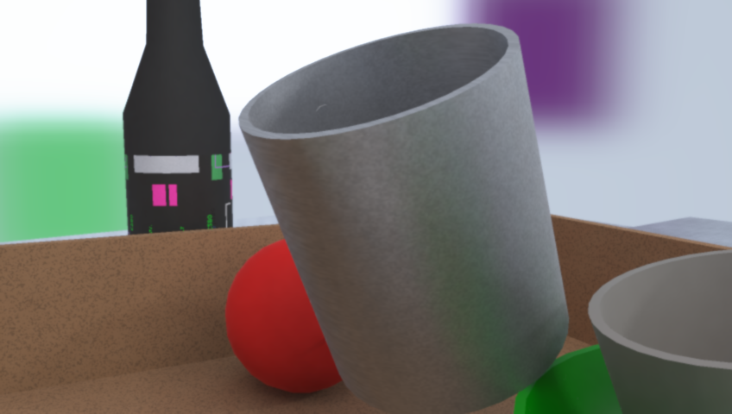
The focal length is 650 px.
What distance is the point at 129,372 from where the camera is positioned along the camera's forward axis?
33.9 cm

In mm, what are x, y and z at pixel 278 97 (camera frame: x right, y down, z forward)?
(-28, -35, 209)

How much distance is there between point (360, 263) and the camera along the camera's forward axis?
0.559 ft

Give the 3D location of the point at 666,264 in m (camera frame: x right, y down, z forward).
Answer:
(0.096, 0.018, 0.206)

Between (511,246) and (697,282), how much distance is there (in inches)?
2.96

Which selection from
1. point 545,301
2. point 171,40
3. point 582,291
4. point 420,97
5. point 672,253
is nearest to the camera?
point 545,301

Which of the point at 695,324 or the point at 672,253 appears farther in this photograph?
the point at 672,253

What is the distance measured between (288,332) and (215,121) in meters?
0.139

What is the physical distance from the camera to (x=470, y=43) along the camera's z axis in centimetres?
20.5

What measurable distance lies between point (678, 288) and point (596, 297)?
36mm

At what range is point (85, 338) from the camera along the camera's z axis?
0.327m

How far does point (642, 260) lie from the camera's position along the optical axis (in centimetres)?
34.8

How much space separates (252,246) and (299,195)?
20.1cm

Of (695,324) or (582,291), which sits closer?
(695,324)

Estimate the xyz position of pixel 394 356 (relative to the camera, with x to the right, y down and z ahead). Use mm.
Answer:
(8, 43, 185)

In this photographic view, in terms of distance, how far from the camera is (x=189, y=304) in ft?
1.146

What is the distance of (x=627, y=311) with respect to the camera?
0.655 ft

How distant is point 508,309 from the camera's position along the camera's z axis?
0.592ft

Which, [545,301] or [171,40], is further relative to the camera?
[171,40]

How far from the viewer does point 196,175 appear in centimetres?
35.6

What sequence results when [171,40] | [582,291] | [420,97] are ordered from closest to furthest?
[420,97] → [171,40] → [582,291]

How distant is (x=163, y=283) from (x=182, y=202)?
0.045 meters
